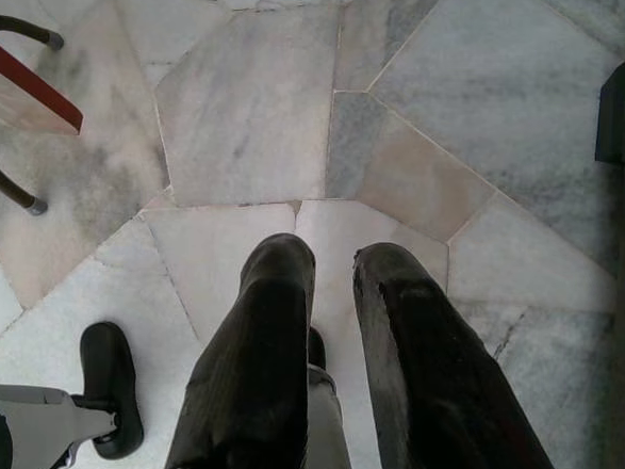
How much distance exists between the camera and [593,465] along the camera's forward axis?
2.014 feet

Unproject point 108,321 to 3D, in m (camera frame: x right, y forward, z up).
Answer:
(-0.310, 0.641, -0.131)

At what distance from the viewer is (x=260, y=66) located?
67.3cm

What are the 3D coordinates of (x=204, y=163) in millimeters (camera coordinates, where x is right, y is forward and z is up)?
(-168, 662, 111)

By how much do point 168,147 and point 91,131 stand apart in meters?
0.130

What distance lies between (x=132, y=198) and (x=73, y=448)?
35.1 cm

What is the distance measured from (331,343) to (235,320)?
581 mm

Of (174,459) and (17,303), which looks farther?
(17,303)

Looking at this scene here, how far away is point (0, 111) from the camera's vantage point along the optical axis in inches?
14.70

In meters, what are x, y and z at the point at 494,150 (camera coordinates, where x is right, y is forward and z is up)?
(0.279, 0.652, 0.129)

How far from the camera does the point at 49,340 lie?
2.102 feet

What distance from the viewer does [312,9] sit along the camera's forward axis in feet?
2.225

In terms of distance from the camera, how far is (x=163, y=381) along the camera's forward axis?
2.072 feet

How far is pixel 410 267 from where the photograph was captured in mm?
83

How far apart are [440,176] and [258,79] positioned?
32.3cm

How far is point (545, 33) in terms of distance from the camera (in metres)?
0.668

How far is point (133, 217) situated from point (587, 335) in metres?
0.706

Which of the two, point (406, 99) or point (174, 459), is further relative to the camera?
point (406, 99)

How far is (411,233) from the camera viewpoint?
2.110 feet

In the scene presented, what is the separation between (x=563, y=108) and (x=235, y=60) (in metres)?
0.519

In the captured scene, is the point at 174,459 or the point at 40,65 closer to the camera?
the point at 174,459
